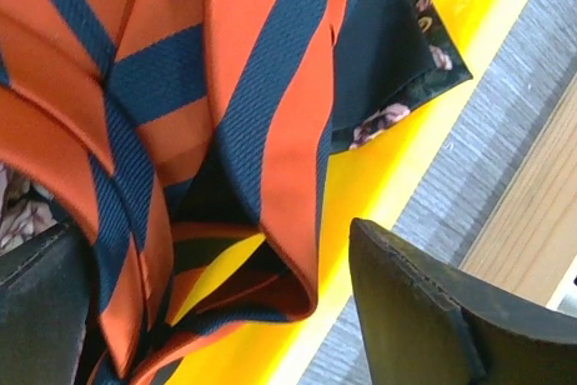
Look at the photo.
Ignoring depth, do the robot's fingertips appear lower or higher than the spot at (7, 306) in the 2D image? higher
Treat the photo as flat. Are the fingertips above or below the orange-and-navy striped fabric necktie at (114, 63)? below
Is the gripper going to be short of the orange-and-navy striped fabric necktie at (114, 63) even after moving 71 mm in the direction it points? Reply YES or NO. NO
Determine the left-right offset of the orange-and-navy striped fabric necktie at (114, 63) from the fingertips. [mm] 28 left
